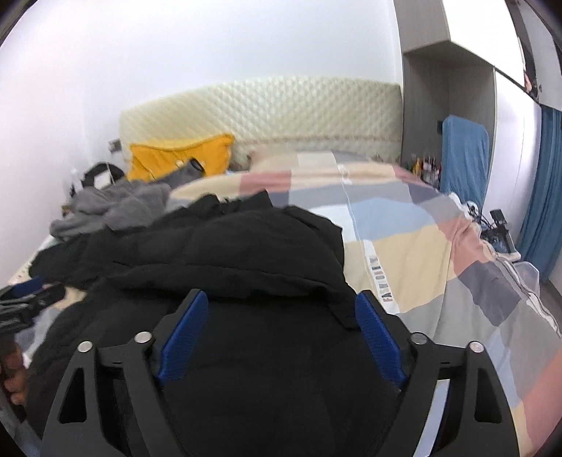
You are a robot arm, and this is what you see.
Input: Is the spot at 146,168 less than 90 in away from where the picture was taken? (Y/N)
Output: Y
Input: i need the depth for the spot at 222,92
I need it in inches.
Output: roughly 39.8 in
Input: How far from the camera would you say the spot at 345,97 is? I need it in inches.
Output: roughly 39.7 in
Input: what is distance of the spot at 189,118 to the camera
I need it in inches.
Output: roughly 41.7 in
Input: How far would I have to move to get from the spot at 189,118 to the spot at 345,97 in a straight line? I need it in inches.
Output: roughly 33.5 in
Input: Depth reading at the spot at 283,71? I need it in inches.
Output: roughly 40.0 in
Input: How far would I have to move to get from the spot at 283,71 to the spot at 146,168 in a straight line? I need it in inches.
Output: roughly 36.2 in
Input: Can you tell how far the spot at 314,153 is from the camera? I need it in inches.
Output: roughly 38.8 in
